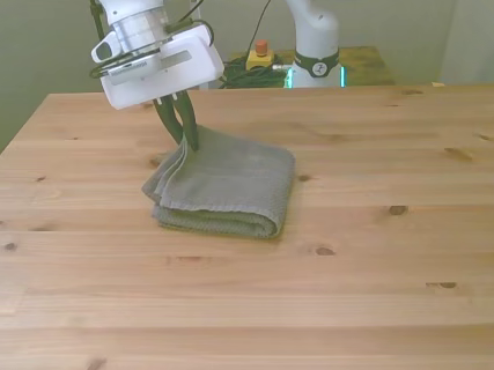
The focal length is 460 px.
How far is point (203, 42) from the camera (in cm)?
65.4
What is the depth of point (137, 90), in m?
0.711
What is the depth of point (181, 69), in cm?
67.5
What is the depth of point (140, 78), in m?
0.701
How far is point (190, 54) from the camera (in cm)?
66.5
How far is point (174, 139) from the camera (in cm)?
73.0
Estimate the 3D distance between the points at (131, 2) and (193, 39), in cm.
10.1
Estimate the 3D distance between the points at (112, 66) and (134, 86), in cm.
4.4
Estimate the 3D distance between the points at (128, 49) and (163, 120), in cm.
12.7
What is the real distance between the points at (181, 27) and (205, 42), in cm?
4.4
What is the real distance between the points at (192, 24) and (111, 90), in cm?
17.6
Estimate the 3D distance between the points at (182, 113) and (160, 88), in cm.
5.2
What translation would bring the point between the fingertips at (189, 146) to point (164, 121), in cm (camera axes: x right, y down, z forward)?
-3.7, -3.9, -1.5
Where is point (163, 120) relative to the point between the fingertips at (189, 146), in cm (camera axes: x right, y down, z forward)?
-3.8, -4.1, -1.5
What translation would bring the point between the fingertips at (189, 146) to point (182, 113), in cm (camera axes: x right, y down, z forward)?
-0.7, -5.2, -3.0
